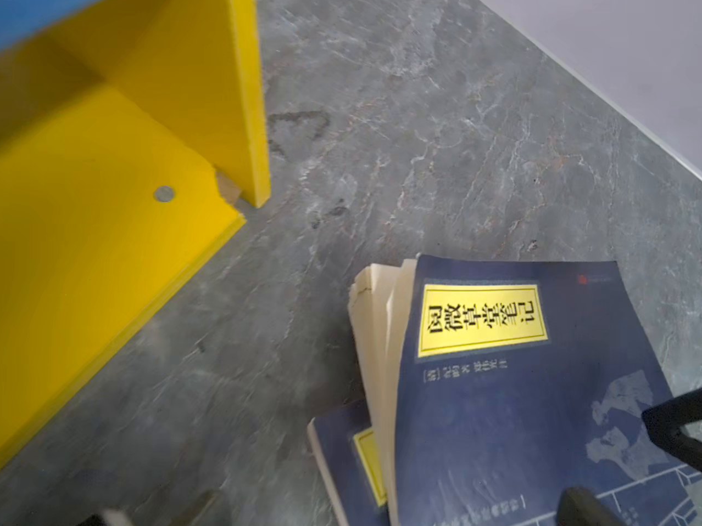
Prompt: check: width of the yellow label at (474,317) < 3 in?
Response: Yep.

Prompt: Please report the distance between the lens and the navy book at (533,379). [inches] A rough figure will do.
Response: 8

Prompt: Camera distance of the yellow label at (474,317), in inches? A rough figure will do.
Response: 7

